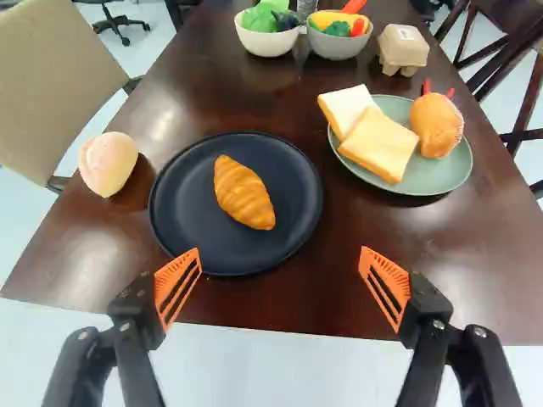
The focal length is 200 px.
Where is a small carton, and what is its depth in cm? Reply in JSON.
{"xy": [403, 47], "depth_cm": 45.2}
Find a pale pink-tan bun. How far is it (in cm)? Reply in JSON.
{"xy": [107, 164], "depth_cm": 28.8}
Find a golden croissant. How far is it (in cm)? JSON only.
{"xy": [243, 193], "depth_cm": 26.8}
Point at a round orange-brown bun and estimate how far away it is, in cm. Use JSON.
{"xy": [437, 125], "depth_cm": 33.9}
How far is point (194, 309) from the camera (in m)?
0.240
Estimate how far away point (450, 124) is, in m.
0.328
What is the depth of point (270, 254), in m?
0.264
